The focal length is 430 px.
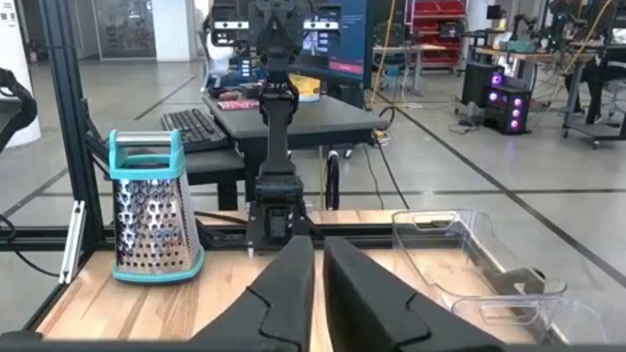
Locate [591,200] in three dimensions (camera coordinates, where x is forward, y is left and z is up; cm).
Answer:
(340.6, -207.9, -18.6)

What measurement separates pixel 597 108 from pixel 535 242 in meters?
3.027

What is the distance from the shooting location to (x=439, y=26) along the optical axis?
226.46 inches

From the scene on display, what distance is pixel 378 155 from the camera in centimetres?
421.8

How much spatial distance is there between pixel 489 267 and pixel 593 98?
16.622 ft

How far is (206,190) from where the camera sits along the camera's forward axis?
45.82 inches

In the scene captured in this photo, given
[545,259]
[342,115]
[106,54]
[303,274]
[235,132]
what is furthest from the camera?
[106,54]

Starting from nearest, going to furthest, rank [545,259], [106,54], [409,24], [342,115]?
[342,115] < [545,259] < [106,54] < [409,24]

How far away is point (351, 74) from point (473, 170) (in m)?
3.191

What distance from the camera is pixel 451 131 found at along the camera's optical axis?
517.6cm

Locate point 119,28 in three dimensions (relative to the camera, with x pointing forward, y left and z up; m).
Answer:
(5.050, 2.332, 1.775)

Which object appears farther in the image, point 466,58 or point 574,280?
point 466,58

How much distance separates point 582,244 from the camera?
2757mm

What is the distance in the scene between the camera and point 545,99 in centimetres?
569.1

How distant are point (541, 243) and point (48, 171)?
3527 millimetres

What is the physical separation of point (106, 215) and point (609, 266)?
2709mm

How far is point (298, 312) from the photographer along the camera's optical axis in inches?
2.61

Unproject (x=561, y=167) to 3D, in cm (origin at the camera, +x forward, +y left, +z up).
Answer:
(406.1, -221.2, 7.7)

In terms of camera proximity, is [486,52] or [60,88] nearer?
[60,88]

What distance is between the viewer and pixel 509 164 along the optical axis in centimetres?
409.6

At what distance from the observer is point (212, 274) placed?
0.753 m

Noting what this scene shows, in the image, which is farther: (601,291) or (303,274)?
(601,291)

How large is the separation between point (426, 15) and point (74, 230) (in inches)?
224.25
